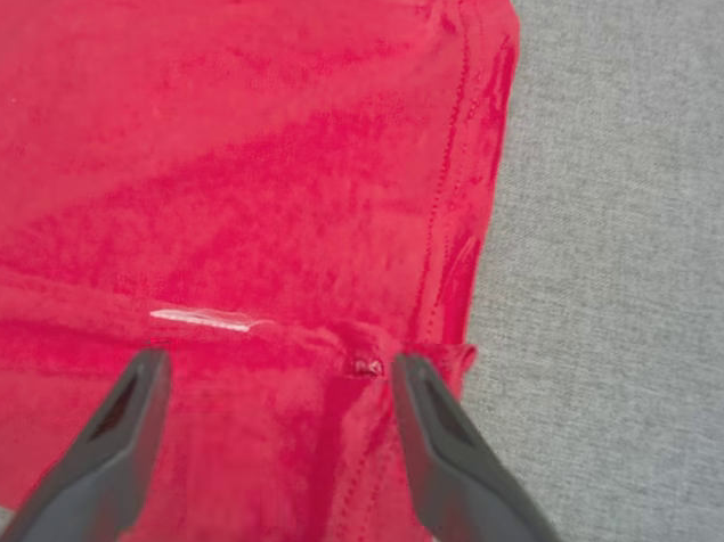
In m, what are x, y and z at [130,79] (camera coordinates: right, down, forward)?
(-0.077, -0.064, 0.180)

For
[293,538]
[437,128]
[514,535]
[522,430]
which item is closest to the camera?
[514,535]

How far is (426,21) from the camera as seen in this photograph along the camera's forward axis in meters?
0.20

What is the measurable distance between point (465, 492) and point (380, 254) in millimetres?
91

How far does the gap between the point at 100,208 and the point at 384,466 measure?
11.0 centimetres

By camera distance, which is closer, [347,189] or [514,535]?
[514,535]

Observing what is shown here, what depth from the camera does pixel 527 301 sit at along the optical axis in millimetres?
167

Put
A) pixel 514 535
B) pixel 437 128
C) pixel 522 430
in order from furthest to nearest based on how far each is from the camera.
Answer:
pixel 437 128, pixel 522 430, pixel 514 535

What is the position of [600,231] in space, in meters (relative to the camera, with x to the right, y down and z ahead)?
(0.068, -0.011, 0.178)

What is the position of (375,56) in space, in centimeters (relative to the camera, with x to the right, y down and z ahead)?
(0.4, -6.9, 18.8)

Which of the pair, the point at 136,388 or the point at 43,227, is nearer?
the point at 136,388

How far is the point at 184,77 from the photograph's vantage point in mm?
182

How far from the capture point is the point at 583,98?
19.8 cm

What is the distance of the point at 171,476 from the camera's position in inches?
5.28

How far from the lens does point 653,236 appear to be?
179 mm

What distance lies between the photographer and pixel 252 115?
0.18 metres

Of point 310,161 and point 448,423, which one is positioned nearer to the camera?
point 448,423

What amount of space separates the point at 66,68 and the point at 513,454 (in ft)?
0.60

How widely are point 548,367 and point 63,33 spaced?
19.1 cm

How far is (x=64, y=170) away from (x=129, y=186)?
23mm

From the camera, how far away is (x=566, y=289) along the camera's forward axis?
0.556ft

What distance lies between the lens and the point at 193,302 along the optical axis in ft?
0.50

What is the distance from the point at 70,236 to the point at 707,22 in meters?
0.23
